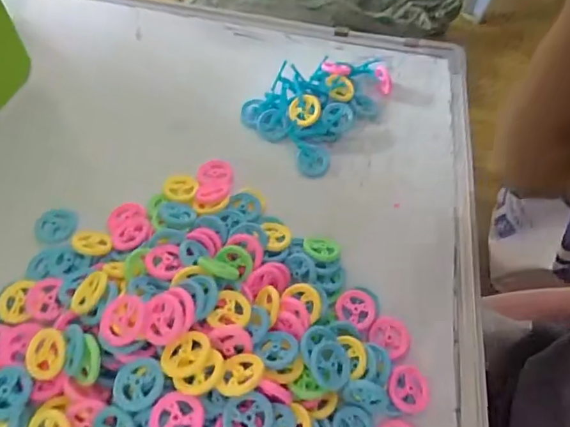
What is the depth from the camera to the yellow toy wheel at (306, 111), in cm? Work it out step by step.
Edges: (287, 110), (321, 111)
Real size parallel to the image plane ~ 3.2 cm
Size in pixels = sqrt((321 - 287)**2 + (111 - 110)**2) = 34 px
Focal length ~ 470 px
Distance = focal length * real size / size in pixels = 470 * 3.2 / 34 = 44.2 cm
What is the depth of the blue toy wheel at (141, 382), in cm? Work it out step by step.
Edges: (137, 358), (137, 412)
Real size parallel to the image plane ~ 3.2 cm
Size in pixels = 412 - 358 = 54 px
Distance = focal length * real size / size in pixels = 470 * 3.2 / 54 = 27.9 cm
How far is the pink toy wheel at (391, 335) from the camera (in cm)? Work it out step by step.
Edges: (373, 323), (408, 351)
Real size parallel to the image plane ~ 3.2 cm
Size in pixels = sqrt((408 - 373)**2 + (351 - 323)**2) = 45 px
Distance = focal length * real size / size in pixels = 470 * 3.2 / 45 = 33.4 cm
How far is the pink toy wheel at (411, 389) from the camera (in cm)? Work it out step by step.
Edges: (408, 365), (408, 414)
Real size parallel to the image plane ~ 3.3 cm
Size in pixels = 414 - 365 = 49 px
Distance = focal length * real size / size in pixels = 470 * 3.3 / 49 = 31.7 cm
